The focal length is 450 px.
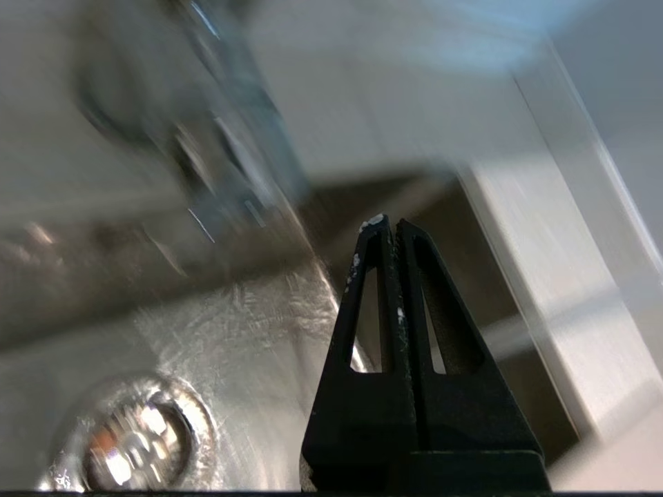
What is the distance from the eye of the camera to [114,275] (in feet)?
1.216

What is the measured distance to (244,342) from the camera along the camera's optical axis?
0.430m

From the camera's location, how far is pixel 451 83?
44.4 cm

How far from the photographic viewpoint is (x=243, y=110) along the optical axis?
290 mm

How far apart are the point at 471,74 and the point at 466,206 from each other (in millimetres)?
175

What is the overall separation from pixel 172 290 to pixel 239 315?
6.8 cm

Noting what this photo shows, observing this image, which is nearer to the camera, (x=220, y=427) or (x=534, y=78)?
(x=220, y=427)

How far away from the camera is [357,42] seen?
1.268ft

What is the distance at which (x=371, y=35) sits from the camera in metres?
0.389

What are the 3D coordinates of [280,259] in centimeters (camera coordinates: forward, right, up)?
(46.7, -5.3, -1.2)

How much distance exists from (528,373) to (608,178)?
0.234m

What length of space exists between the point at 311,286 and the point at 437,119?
0.710 ft

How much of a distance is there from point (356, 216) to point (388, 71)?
138mm

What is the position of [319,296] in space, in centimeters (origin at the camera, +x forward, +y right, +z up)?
(49.1, -1.3, -5.3)

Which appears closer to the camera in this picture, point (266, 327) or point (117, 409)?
point (117, 409)

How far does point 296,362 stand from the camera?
451 mm

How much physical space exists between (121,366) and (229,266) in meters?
0.124

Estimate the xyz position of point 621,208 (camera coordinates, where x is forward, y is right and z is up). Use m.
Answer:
(0.447, 0.301, 0.041)

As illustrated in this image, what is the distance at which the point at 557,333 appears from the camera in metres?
0.355

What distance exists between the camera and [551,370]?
1.143ft

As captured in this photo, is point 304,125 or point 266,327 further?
point 266,327
